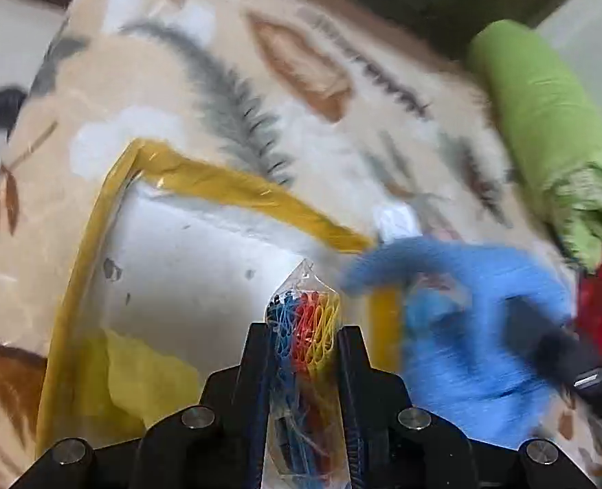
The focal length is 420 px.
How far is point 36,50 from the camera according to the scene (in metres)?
0.725

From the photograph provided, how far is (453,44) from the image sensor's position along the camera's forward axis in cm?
104.2

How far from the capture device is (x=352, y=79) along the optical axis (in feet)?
1.489

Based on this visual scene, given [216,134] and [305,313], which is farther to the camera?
[216,134]

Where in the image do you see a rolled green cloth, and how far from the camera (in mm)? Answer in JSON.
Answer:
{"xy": [555, 133], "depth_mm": 521}

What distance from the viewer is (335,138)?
373mm

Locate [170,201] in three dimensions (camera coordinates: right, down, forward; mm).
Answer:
(-74, -24, 232)

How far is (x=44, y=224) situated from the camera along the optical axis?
0.665ft

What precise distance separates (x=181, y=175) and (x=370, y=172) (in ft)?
0.696

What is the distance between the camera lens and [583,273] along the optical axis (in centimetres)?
55.9

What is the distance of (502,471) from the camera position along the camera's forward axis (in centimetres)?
6.9

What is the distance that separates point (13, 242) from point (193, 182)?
0.351 feet

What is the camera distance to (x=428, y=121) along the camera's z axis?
0.535 m

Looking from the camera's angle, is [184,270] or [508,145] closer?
[184,270]

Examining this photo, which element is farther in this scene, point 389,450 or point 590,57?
point 590,57

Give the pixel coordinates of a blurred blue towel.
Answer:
(473,353)

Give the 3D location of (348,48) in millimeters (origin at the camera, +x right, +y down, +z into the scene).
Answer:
(60, -249, 496)

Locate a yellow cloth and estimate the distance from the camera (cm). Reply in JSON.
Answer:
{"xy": [150, 380], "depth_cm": 15.8}

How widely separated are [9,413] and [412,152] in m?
0.450

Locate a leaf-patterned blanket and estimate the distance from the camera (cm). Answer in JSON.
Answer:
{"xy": [198, 64], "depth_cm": 31.8}

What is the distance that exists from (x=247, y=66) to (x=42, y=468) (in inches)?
13.86
